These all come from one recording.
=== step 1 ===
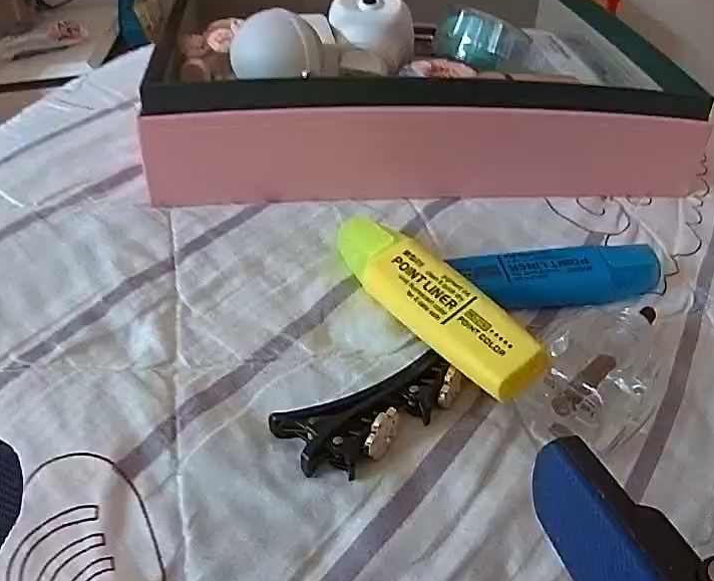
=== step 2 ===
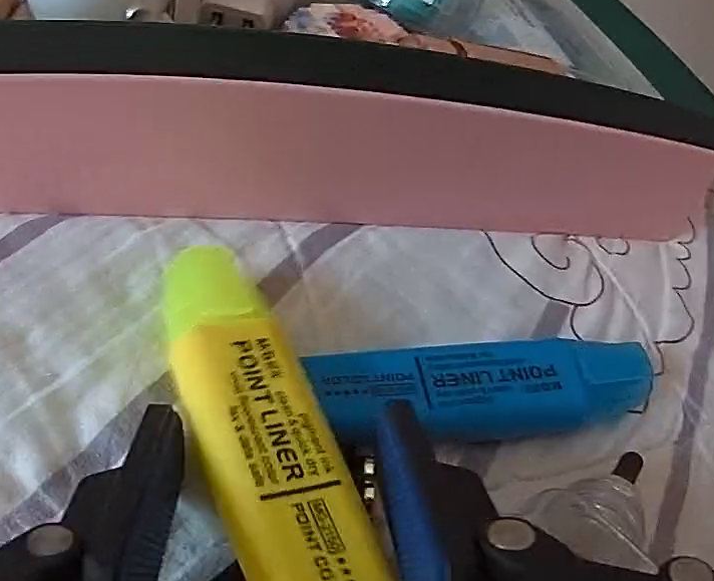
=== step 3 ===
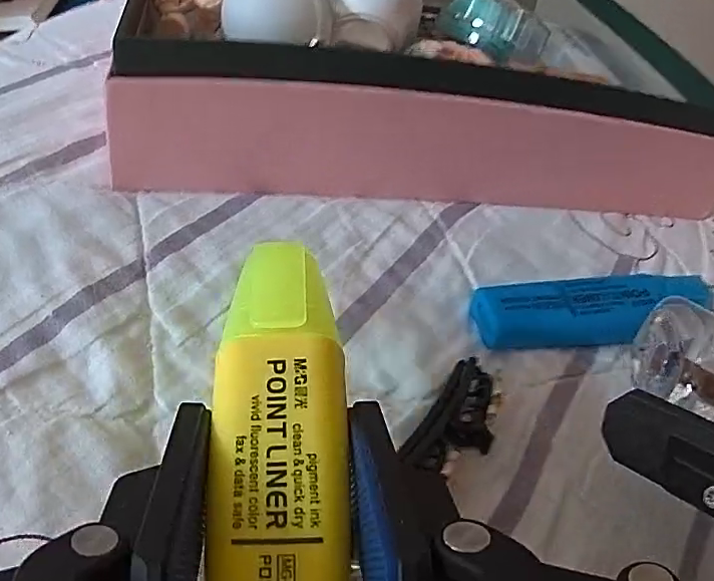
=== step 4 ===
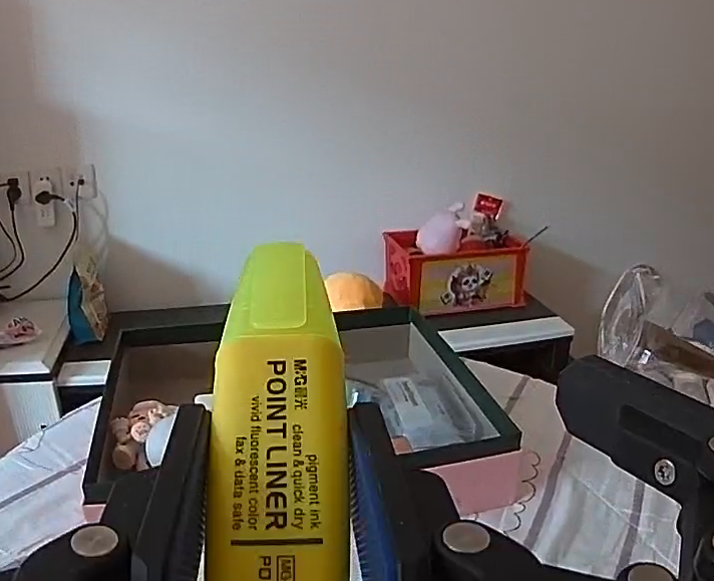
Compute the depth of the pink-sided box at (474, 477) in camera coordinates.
Approximately 393 millimetres.
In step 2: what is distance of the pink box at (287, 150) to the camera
It's roughly 161 millimetres from the lens.
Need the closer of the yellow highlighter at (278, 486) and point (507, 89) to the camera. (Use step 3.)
The yellow highlighter at (278, 486), it seems.
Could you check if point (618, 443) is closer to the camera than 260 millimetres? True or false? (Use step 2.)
True
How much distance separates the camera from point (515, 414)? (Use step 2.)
145 millimetres or so.
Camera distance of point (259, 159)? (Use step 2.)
It's 162 millimetres away.
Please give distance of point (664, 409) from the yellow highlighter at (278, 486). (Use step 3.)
92 millimetres or so.
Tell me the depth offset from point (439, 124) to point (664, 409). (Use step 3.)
I'd say -88 millimetres.
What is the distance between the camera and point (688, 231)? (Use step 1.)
Approximately 280 millimetres.
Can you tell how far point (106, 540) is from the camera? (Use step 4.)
Approximately 76 millimetres.
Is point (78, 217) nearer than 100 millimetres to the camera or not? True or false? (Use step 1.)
False
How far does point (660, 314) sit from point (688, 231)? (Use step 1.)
Approximately 70 millimetres.
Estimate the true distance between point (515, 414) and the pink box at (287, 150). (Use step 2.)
Estimated: 90 millimetres.
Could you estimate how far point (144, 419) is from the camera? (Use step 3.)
Around 148 millimetres.
